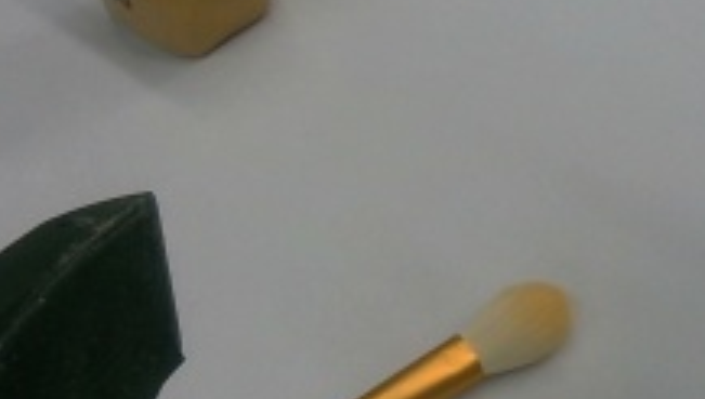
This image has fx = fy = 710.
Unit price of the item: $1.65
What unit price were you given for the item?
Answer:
The unit price given is $1.65.
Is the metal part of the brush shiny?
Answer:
Yes, the metal part of the brush is shiny.
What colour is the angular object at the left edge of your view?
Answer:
It is a very dark green, almost black.
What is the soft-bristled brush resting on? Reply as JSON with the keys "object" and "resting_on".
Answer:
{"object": "brush", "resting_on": "pale surface"}
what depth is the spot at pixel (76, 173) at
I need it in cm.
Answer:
Approximately 30.8 cm
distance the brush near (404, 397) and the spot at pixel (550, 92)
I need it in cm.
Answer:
Approximately 15.0 cm
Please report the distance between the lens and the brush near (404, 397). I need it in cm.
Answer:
Approximately 20.8 cm
